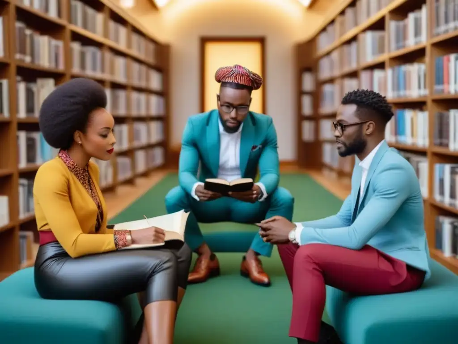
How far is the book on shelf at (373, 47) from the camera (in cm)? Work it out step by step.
Opposite edges: (369, 30), (369, 61)
Physical size ≈ 31.1 cm
Size in pixels = 61 - 30 = 31 px
Focal length ≈ 570 px
Depth = focal length × physical size / size in pixels = 570 × 31.1 / 31 = 571.8 cm
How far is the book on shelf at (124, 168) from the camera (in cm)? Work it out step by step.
Opposite edges: (123, 156), (124, 180)
Physical size ≈ 31.2 cm
Size in pixels = √((124 - 123)² + (180 - 156)²) = 24 px
Depth = focal length × physical size / size in pixels = 570 × 31.2 / 24 = 741.0 cm
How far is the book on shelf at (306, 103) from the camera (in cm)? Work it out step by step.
Opposite edges: (306, 94), (307, 115)
Physical size ≈ 37.6 cm
Size in pixels = √((307 - 306)² + (115 - 94)²) = 21 px
Depth = focal length × physical size / size in pixels = 570 × 37.6 / 21 = 1020.6 cm
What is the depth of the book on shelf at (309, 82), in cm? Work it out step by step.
Opposite edges: (308, 70), (308, 91)
Physical size ≈ 36.0 cm
Size in pixels = 91 - 70 = 21 px
Depth = focal length × physical size / size in pixels = 570 × 36.0 / 21 = 977.1 cm
